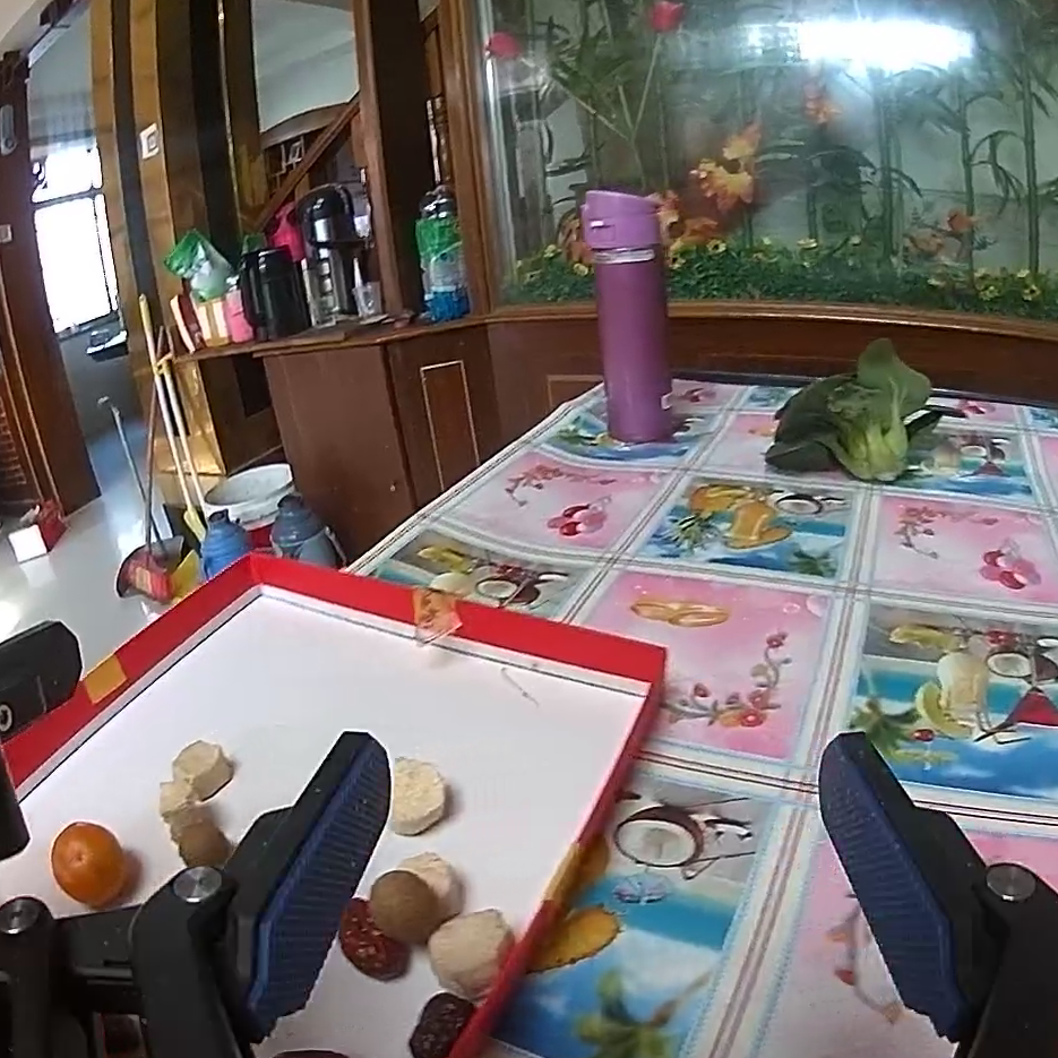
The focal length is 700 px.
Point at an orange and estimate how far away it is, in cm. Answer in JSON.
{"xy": [87, 854], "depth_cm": 18.8}
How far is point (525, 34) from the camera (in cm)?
122.7
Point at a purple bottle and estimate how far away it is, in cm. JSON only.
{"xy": [621, 225], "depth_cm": 52.5}
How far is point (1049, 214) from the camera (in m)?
1.07
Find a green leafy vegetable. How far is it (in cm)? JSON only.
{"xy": [860, 420], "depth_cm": 47.6}
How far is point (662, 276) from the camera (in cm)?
55.8
